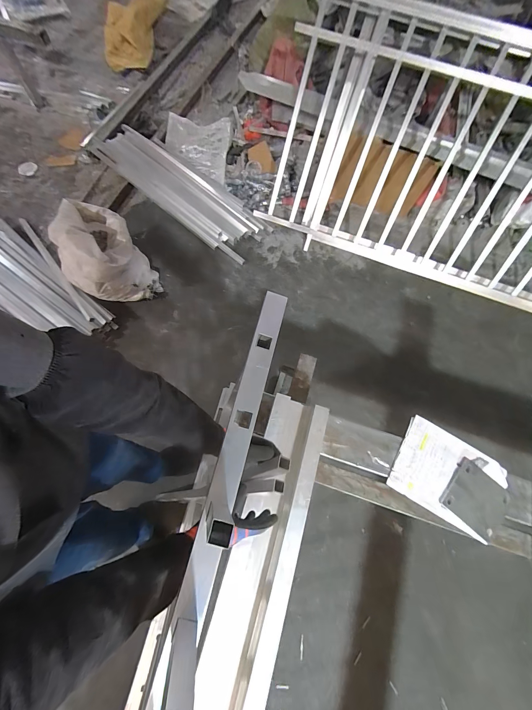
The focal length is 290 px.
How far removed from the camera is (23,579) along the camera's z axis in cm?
43.3

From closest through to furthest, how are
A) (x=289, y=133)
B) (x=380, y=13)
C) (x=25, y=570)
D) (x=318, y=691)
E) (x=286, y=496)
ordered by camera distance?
(x=25, y=570), (x=286, y=496), (x=318, y=691), (x=380, y=13), (x=289, y=133)

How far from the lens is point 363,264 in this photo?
1.692 m

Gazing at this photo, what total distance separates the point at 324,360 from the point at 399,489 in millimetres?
809

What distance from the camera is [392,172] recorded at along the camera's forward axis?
1639 mm

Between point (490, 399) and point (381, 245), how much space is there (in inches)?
38.86

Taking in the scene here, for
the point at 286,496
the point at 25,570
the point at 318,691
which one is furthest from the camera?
the point at 318,691

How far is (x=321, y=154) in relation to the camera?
178.2cm

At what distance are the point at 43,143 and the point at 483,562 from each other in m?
3.379

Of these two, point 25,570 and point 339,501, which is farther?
point 339,501

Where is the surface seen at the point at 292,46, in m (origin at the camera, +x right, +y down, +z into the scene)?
(0.165, -1.910, 1.770)

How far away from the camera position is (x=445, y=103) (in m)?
1.382

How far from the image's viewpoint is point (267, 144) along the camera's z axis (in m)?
1.809

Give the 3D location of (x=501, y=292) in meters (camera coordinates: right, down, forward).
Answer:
(1.325, -0.353, 1.607)

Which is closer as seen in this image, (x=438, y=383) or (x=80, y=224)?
(x=80, y=224)

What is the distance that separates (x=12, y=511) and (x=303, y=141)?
223.8 centimetres

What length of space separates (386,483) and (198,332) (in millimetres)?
1115

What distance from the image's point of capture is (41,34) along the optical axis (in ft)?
5.030

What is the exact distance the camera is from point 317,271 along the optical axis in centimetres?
167.4

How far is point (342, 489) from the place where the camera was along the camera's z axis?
763mm

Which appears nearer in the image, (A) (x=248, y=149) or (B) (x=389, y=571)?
(B) (x=389, y=571)

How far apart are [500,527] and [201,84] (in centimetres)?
289.3

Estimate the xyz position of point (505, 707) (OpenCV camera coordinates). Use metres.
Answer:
(0.884, 1.303, 1.055)
